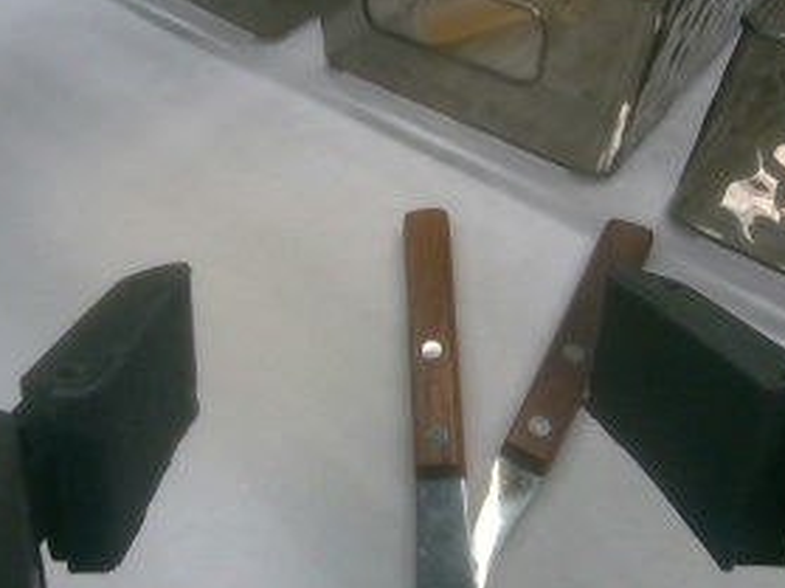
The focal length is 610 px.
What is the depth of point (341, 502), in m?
0.167
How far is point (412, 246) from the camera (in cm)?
21.3
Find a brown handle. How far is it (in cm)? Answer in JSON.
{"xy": [440, 448], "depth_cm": 16.3}
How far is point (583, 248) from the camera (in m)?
0.218
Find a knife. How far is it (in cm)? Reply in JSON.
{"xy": [550, 403], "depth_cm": 17.0}
